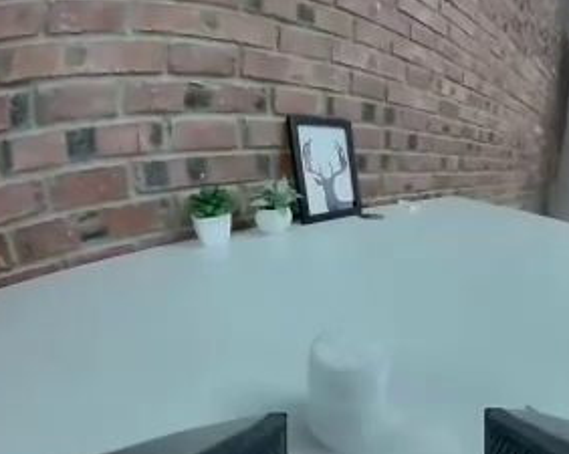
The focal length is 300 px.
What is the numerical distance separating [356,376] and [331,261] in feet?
0.937

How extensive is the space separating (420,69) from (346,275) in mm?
679

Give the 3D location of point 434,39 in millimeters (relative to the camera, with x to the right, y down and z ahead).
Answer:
(381, -552, 737)

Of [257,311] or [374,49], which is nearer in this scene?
[257,311]

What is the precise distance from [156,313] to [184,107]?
1.069 ft

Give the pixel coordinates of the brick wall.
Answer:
[109, 1]

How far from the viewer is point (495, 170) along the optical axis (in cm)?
111.8

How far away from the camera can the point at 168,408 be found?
0.606 ft

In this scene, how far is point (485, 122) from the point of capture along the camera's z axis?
38.77 inches

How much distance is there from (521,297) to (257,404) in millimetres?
299

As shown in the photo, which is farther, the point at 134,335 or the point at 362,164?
the point at 362,164

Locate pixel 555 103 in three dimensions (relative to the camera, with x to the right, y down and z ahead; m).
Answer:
(1.703, -0.921, 1.452)

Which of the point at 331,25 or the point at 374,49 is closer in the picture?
the point at 331,25

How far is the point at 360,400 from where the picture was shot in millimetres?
128

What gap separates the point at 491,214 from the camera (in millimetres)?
666

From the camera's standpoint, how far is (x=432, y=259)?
39.1cm

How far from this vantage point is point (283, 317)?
0.924 feet

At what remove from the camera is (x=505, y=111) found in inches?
41.83
